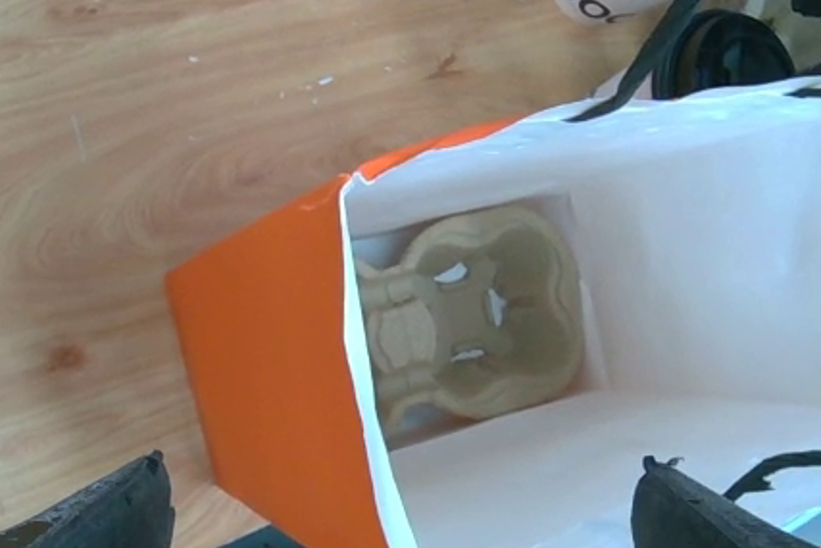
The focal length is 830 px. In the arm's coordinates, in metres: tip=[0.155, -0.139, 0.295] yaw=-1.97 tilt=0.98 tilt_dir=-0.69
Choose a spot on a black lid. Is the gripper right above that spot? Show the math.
Black lid: pixel (731, 50)
Going straight down, the gripper lands at: (167, 423)
Error right in the picture ≈ 0.250 m
Error up in the picture ≈ 0.190 m
Picture right, in the arm's axes = (cos(yaw), sin(yaw)) = (cos(-1.97), sin(-1.97)) = (-0.389, -0.921)
Picture up, in the arm's axes = (-sin(yaw), cos(yaw)) = (0.921, -0.389)
Move = error right · picture right + error up · picture up = 0.250 · (-0.389, -0.921) + 0.190 · (0.921, -0.389) = (0.078, -0.304) m
Goal = tip + move = (0.155, -0.139) + (0.078, -0.304) = (0.233, -0.443) m
Length of the move = √(0.078² + (-0.304)²) = 0.314 m
Lined up (within 0.02 m)? 0.314 ≥ 0.02, so no
